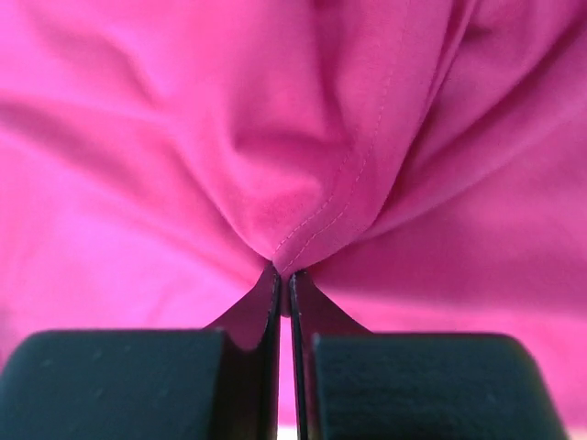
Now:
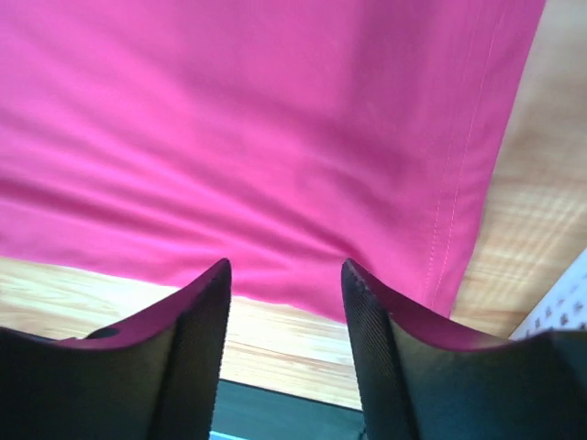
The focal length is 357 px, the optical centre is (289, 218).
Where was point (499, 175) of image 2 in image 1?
out of view
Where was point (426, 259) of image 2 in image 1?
out of view
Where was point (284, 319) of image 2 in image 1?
out of view
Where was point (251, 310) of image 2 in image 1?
out of view
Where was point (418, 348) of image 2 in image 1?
on the gripper
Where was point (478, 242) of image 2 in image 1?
out of view
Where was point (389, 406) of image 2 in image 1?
on the gripper
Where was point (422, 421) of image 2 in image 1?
on the gripper
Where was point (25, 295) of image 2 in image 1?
out of view
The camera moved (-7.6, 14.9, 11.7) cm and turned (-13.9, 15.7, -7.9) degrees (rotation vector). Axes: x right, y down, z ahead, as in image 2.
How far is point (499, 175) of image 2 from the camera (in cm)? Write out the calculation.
In image 1: out of view, so can't triangulate
Depth ≈ 16.4 cm
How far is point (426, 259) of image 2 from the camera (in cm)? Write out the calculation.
In image 1: out of view, so can't triangulate
Depth ≈ 20.3 cm
